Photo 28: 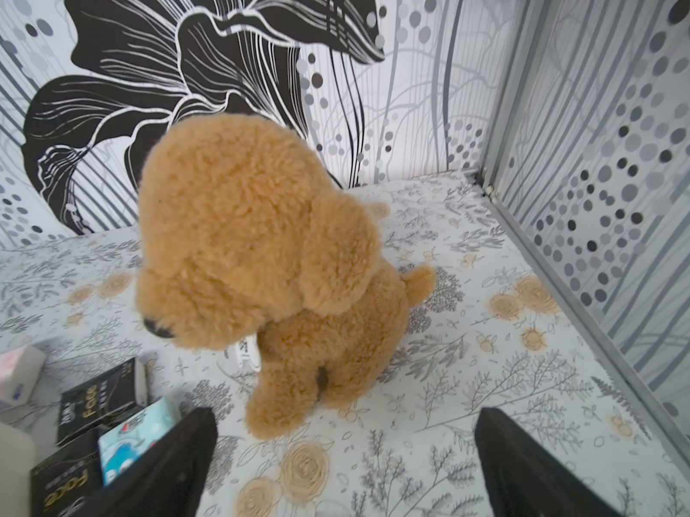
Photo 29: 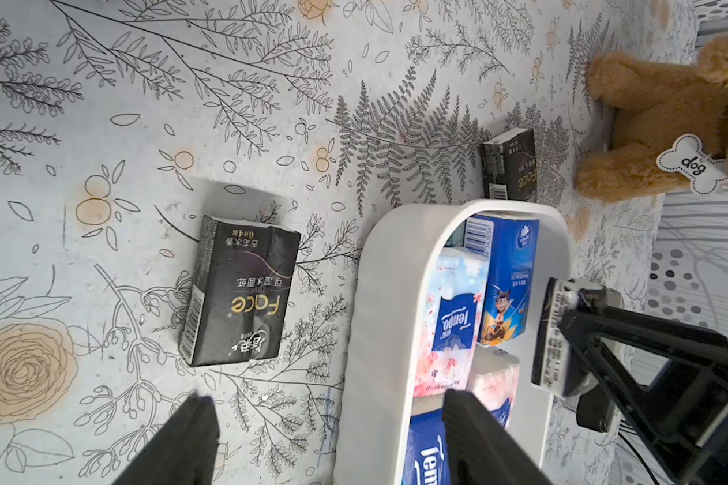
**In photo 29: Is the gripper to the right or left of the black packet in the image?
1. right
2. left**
1

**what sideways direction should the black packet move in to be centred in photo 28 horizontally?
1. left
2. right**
2

